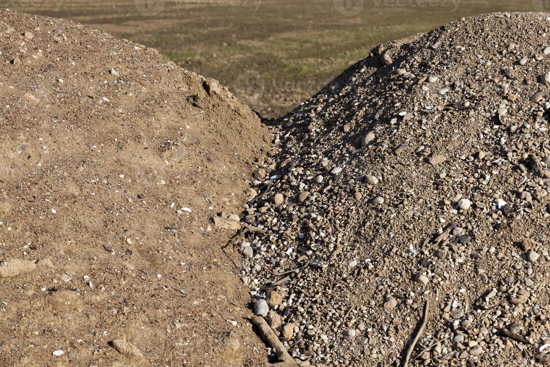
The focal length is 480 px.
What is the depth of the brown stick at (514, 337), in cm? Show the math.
Opposite edges: (499, 332), (528, 341)
Real size ≈ 21.8 cm
Size in the image = √((528 − 499)² + (341 − 332)²) = 30 px
Depth = focal length × real size / size in the image = 480 × 21.8 / 30 = 348.8 cm
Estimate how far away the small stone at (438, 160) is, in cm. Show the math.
Opposite edges: (427, 162), (445, 156)
Real size ≈ 17.4 cm
Size in the image = √((445 − 427)² + (162 − 156)²) = 19 px
Depth = focal length × real size / size in the image = 480 × 17.4 / 19 = 439.6 cm
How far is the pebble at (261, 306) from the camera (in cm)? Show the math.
Opposite edges: (262, 299), (262, 317)
Real size ≈ 15.2 cm
Size in the image = 317 − 299 = 18 px
Depth = focal length × real size / size in the image = 480 × 15.2 / 18 = 405.3 cm
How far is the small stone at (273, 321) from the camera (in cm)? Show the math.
Opposite edges: (267, 314), (280, 325)
Real size ≈ 13.7 cm
Size in the image = √((280 − 267)² + (325 − 314)²) = 17 px
Depth = focal length × real size / size in the image = 480 × 13.7 / 17 = 386.8 cm
